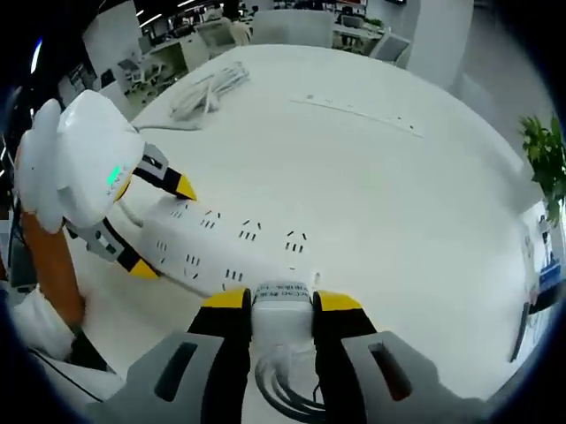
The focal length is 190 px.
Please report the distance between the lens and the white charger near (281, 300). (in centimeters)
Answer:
9.4
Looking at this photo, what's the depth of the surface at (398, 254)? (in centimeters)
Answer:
18.9
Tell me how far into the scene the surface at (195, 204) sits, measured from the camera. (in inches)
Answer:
7.7
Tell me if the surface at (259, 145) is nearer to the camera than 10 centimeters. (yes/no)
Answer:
No
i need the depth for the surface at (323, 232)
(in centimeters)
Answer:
20.5
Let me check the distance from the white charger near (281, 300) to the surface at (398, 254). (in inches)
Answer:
6.6
